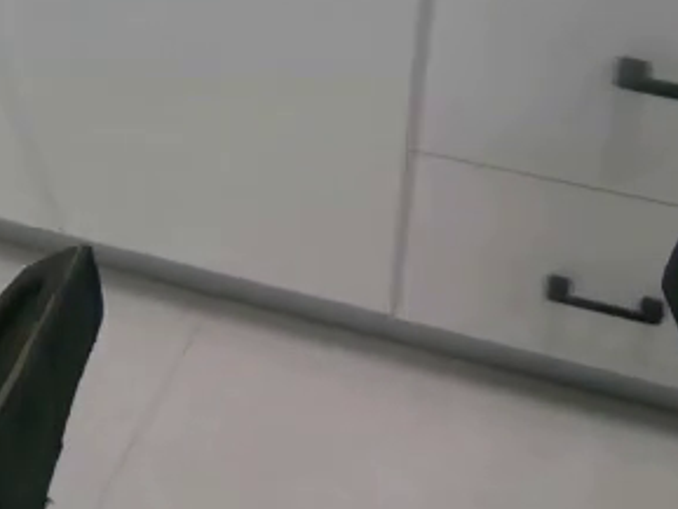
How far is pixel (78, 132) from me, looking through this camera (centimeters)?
Around 77.4cm.
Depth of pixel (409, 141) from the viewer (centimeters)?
Roughly 65.7cm from the viewpoint.
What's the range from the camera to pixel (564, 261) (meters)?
Pixel (564, 261) sits about 0.695m away.
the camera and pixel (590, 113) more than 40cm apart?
yes
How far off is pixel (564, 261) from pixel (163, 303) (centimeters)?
It's about 47.8cm.
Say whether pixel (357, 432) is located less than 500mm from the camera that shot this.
no
